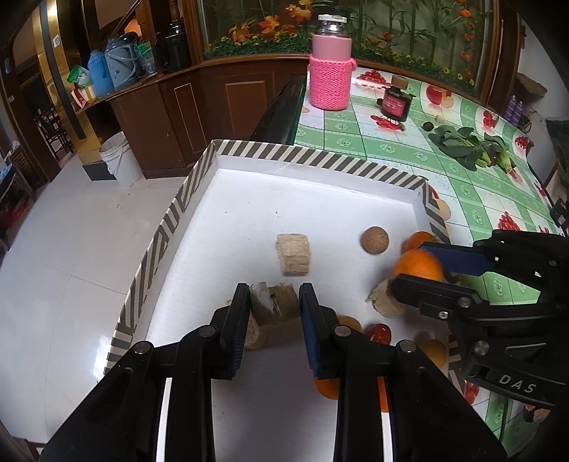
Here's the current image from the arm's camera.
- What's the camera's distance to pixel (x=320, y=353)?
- 7.1 centimetres
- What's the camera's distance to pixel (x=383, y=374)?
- 6.2 centimetres
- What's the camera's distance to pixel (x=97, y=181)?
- 152.4 centimetres
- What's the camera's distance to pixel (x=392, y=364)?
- 6.2 centimetres
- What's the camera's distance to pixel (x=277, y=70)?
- 91.7 centimetres
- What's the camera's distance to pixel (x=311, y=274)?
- 15.8 centimetres
